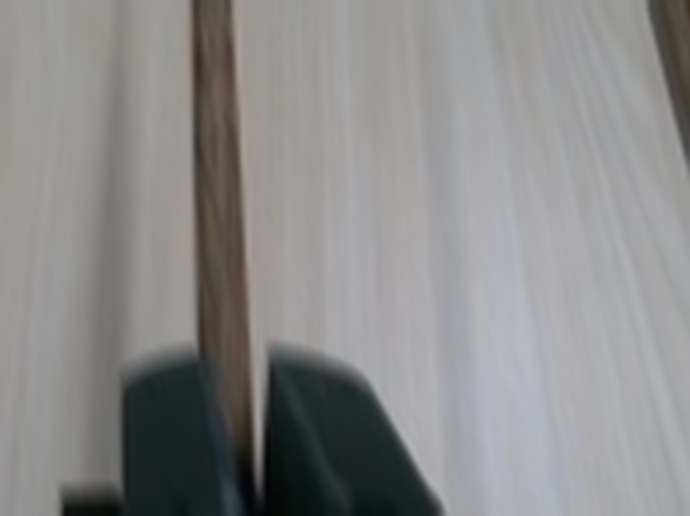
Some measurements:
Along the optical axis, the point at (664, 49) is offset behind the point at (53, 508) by 74 millimetres.
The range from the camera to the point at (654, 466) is 196 millimetres.
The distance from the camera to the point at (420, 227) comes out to 224 millimetres.
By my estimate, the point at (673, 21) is 255 millimetres from the camera.
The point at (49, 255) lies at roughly 214 millimetres from the camera.
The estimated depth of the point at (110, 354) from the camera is 201 millimetres.
